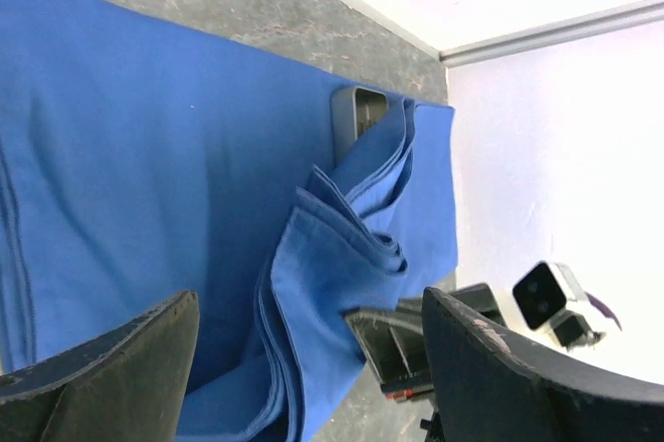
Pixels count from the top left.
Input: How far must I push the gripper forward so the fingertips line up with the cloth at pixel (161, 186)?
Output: 5.5in
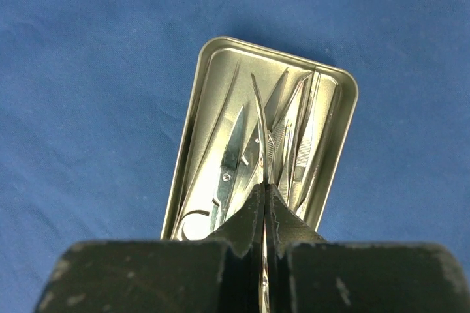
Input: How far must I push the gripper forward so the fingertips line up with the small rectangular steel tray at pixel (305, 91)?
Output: 2.3in
